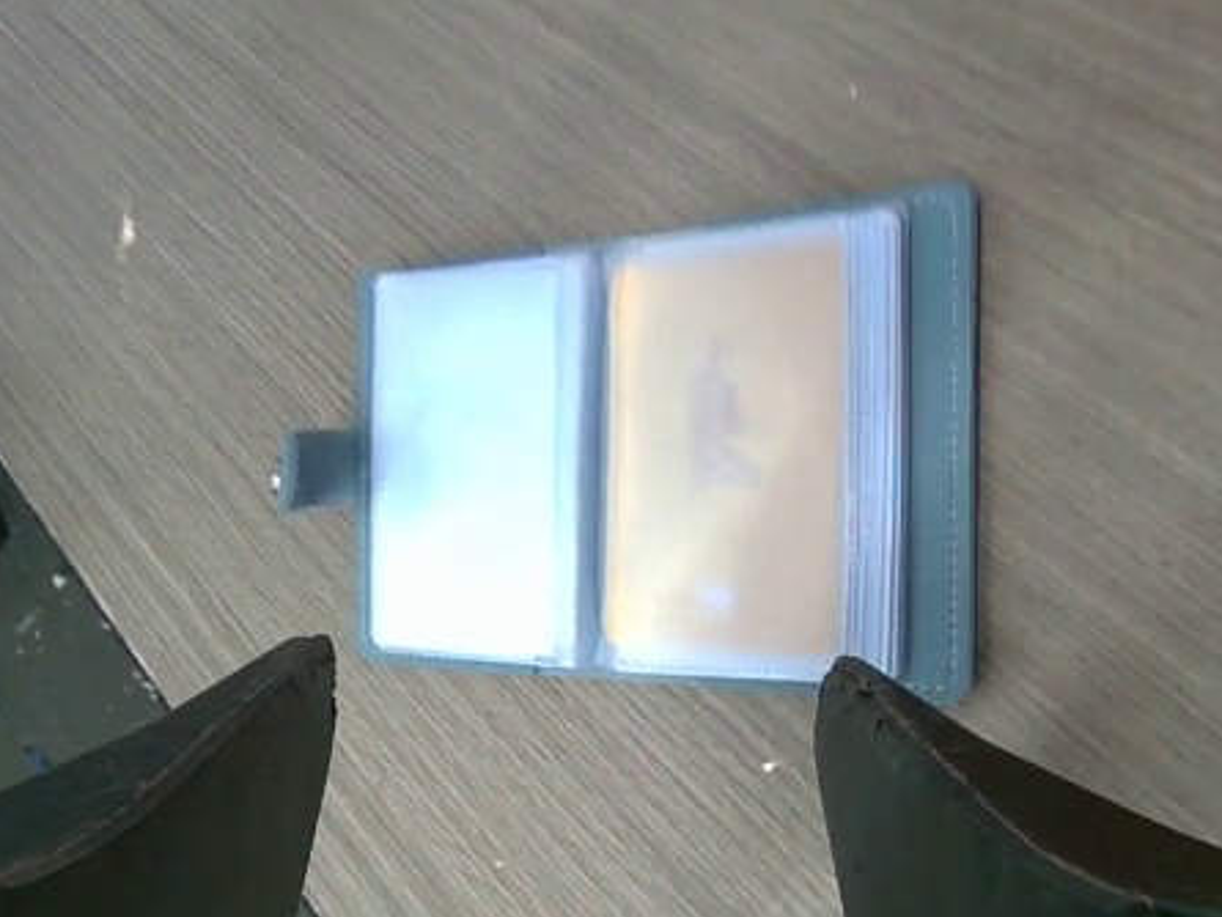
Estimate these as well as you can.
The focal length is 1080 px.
[request] If we want the orange-tan credit card at (729, 448) and the pale silvery panel at (476, 462) less likely to touch, which way should the orange-tan credit card at (729, 448) be nudged sideways in the picture, left or right?
[reply] right
[request] To slide the pale silvery panel at (476, 462) toward the orange-tan credit card at (729, 448), which way do I push it, left or right, from the camera's view?
[reply] right
